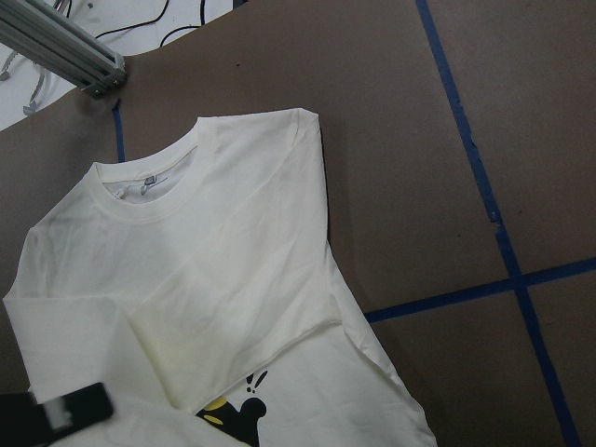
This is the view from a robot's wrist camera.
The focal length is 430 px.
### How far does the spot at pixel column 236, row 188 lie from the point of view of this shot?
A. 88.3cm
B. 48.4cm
B

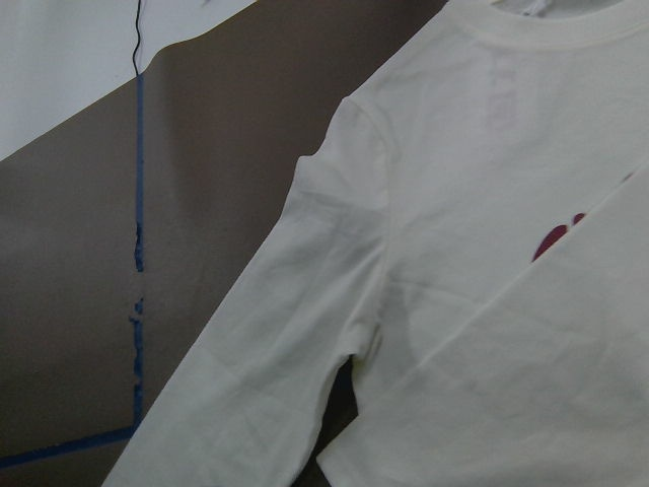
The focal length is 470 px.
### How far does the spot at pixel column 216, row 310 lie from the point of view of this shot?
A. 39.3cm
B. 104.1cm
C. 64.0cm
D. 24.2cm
A

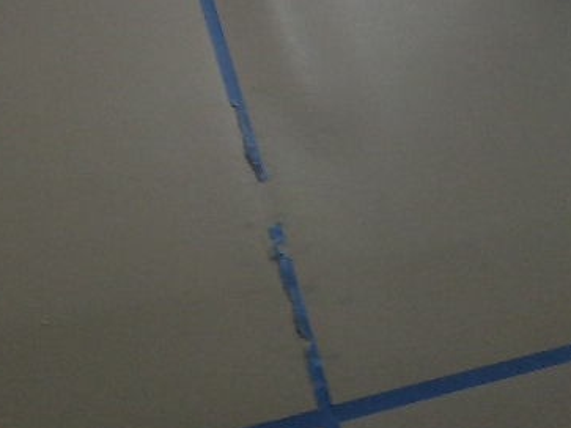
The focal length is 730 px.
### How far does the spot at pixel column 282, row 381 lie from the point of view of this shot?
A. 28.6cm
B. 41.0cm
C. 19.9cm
B

